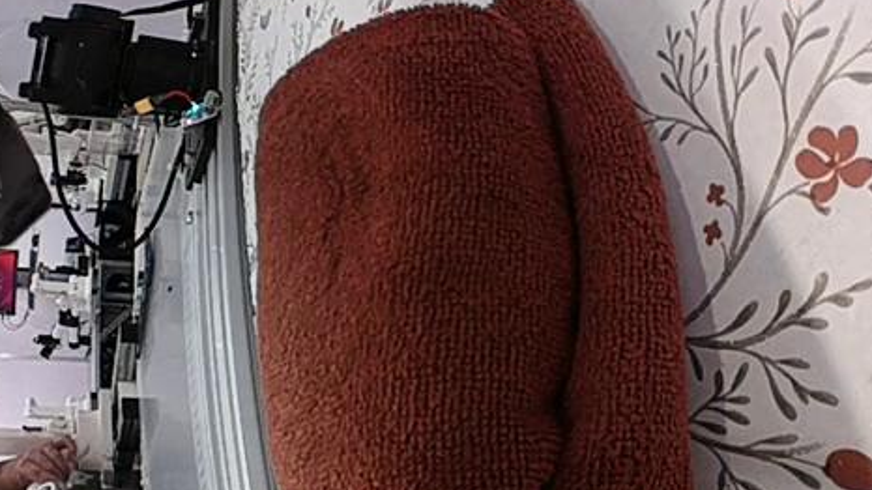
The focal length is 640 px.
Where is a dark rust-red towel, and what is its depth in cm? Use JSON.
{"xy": [472, 320], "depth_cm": 9.4}
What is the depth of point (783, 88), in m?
0.09
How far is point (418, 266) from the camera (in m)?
0.10
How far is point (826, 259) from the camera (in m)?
0.09
